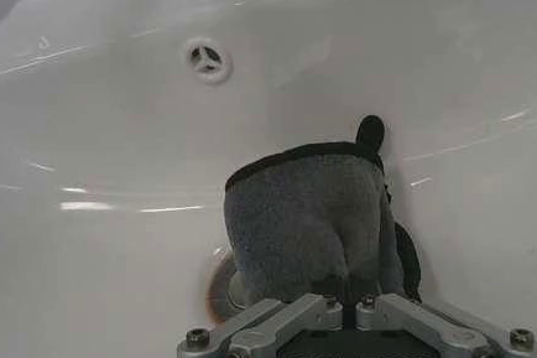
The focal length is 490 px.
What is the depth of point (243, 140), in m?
0.305
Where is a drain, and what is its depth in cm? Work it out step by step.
Pixel: (207, 58)
Edges: (189, 42), (226, 78)
Size in the image = sqrt((226 - 189)^2 + (78 - 42)^2) = 52 px
Real size: about 2.9 cm
Distance = focal length * real size / size in the image = 490 * 2.9 / 52 = 27.3 cm
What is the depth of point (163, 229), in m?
0.333
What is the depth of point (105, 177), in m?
0.340
